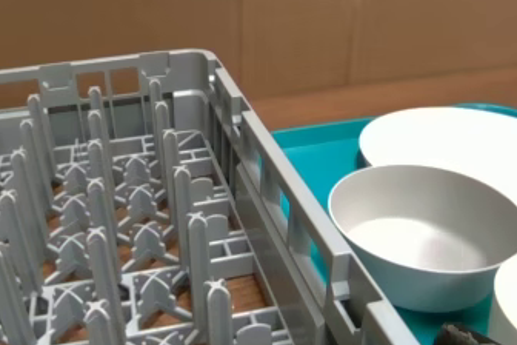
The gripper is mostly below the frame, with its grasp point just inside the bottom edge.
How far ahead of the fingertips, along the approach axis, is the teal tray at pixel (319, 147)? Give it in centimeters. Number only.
39.5

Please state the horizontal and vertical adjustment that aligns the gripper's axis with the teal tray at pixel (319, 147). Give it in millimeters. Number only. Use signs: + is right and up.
128, -133

